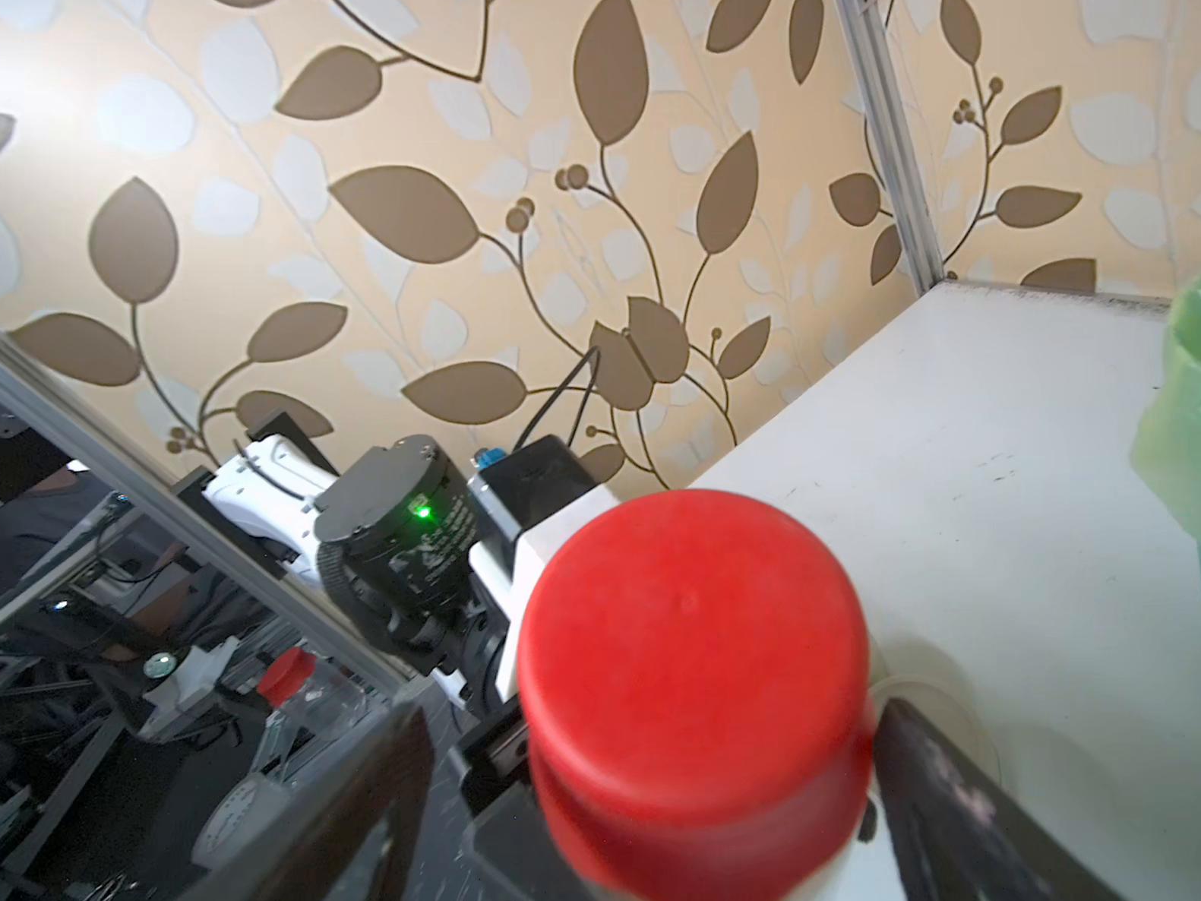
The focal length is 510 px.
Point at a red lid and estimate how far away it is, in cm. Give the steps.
Position in the image: (690, 663)
Endpoints: (523, 708), (865, 688)
Size in the image = sqrt((865 - 523)**2 + (708 - 688)**2) = 343 px
Physical size ~ 5.7 cm
Depth = focal length * physical size / size in the image = 510 * 5.7 / 343 = 8.5 cm
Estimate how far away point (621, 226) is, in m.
0.68
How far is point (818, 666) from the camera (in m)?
0.09
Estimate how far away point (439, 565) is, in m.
0.24
